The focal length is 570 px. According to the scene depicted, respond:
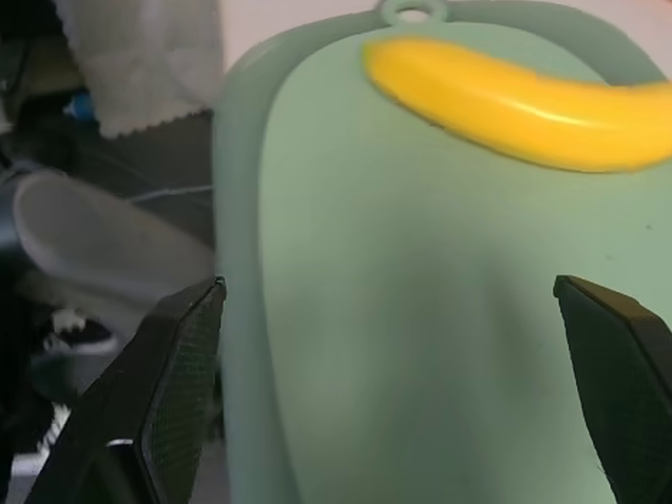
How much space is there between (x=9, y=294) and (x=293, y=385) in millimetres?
322

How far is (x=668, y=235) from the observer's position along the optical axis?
225 millimetres

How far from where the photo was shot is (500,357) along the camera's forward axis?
0.203 meters

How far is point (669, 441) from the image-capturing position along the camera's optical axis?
0.079m

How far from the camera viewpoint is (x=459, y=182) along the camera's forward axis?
24.6 cm

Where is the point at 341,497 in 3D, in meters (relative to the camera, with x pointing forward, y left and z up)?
(0.179, -0.002, -0.079)

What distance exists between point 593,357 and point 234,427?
0.128m

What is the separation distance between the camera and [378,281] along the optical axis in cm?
22.2

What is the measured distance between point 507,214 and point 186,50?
1031 millimetres

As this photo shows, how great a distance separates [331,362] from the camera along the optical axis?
0.204 metres

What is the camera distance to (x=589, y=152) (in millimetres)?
222

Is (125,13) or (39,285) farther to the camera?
(125,13)

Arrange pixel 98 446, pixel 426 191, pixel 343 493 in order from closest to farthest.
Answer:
1. pixel 98 446
2. pixel 343 493
3. pixel 426 191

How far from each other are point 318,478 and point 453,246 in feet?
0.342

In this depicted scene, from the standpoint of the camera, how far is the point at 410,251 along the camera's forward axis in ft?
0.752

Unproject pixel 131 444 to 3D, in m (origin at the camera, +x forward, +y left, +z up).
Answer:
(0.077, 0.028, -0.027)

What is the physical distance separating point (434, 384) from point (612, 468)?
0.103 m

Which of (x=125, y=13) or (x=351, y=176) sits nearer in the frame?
(x=351, y=176)

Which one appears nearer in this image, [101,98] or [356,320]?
[356,320]

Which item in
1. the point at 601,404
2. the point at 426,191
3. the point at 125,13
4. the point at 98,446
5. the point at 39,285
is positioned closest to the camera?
the point at 98,446

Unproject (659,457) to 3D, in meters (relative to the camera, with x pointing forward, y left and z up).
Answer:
(0.081, -0.048, -0.030)

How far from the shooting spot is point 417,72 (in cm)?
24.6
